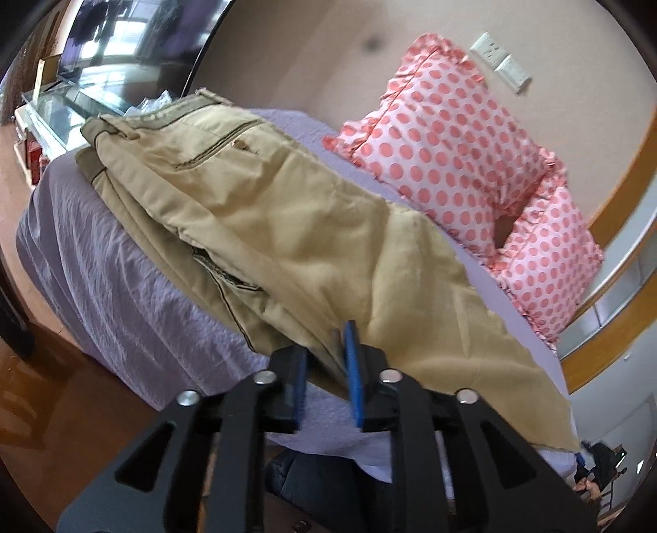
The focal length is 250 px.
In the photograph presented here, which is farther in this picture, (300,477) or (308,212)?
(300,477)

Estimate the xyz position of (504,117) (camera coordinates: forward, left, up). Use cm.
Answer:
(40.7, -42.3, 36.0)

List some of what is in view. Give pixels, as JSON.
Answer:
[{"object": "bed", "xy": [102, 270]}]

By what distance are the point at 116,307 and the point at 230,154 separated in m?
0.136

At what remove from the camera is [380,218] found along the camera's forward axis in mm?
250

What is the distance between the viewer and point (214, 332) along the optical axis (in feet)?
0.373

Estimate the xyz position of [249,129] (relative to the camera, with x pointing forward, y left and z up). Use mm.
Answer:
(193, 70, 124)

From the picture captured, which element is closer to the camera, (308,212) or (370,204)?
(308,212)

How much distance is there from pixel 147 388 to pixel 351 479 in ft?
1.205

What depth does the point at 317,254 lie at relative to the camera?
0.165 m

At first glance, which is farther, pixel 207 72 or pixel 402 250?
pixel 207 72

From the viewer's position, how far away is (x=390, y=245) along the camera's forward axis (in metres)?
0.231

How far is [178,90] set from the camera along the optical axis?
0.448 metres

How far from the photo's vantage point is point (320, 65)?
0.502 m

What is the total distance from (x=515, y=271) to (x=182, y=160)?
2.294 feet

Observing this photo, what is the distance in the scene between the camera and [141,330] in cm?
12.6

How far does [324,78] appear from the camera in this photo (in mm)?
523

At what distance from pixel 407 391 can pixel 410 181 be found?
1.427ft
